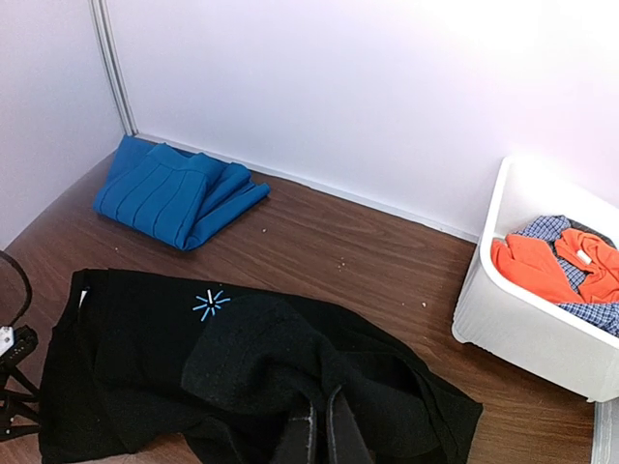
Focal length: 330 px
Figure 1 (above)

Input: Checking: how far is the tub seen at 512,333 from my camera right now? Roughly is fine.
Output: Relative to the camera, the tub seen at 512,333 sits at a depth of 32 cm.
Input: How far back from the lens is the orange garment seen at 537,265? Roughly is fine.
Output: In this image, the depth of the orange garment seen at 537,265 is roughly 36 cm.
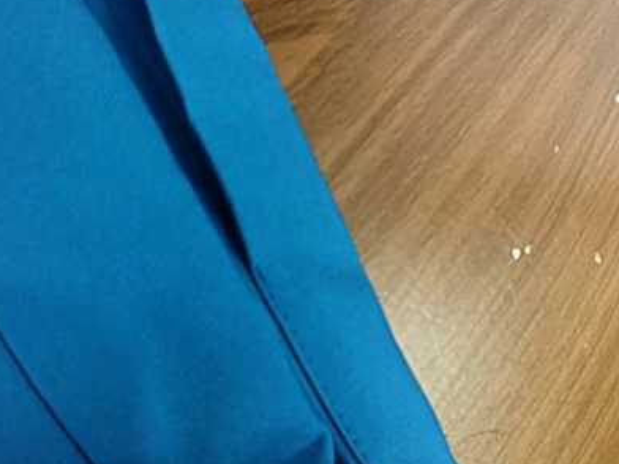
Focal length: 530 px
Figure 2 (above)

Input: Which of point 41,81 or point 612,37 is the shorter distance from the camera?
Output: Measured from the camera, the closer of point 41,81 and point 612,37 is point 41,81.
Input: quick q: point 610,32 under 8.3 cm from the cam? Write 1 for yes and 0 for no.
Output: 0
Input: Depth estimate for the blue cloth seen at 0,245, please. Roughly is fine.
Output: The image puts the blue cloth seen at 0,245 at a depth of 9 cm.
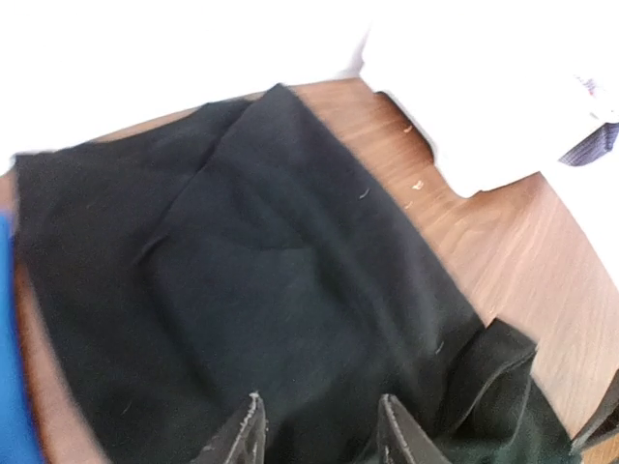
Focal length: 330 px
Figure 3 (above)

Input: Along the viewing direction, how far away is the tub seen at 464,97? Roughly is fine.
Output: In camera coordinates, the tub seen at 464,97 has a depth of 26 cm.
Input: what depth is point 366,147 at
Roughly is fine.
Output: The camera is separated from point 366,147 by 30 cm.
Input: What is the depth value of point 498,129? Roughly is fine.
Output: Judging by eye, point 498,129 is 25 cm from the camera.
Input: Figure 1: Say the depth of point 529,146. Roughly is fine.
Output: Seen from the camera, point 529,146 lies at a depth of 41 cm.
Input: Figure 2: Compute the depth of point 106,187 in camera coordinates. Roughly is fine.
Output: From the lens, point 106,187 is about 10 cm away.
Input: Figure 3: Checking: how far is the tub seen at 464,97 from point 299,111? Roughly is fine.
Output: Going straight from the tub seen at 464,97 to point 299,111 covers 15 cm.
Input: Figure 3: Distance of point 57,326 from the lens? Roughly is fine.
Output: Point 57,326 lies at roughly 13 cm from the camera.
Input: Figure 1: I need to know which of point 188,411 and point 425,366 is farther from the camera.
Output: Ranking point 188,411 and point 425,366 by depth, the farther comes out as point 425,366.
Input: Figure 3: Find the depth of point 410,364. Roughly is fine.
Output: The range from the camera to point 410,364 is 18 cm.
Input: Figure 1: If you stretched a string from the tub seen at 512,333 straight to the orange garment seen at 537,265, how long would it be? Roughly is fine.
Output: The orange garment seen at 537,265 lies at a distance from the tub seen at 512,333 of about 11 cm.
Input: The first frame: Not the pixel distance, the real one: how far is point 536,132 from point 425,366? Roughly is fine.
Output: The straight-line distance between point 536,132 and point 425,366 is 37 cm.
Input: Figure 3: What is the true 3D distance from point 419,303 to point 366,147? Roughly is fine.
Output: Measured point to point, point 419,303 and point 366,147 are 17 cm apart.
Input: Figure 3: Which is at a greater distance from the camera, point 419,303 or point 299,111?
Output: Of point 419,303 and point 299,111, the one sitting further away is point 299,111.
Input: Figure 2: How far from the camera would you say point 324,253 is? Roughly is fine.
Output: From where the picture was taken, point 324,253 is about 12 cm away.
